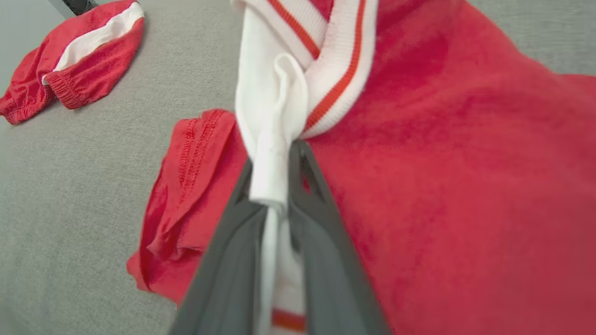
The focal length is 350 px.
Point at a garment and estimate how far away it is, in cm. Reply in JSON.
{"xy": [73, 68], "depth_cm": 39.4}
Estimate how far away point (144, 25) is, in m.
0.494
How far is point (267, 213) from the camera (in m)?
0.077
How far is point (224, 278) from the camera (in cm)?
6.4
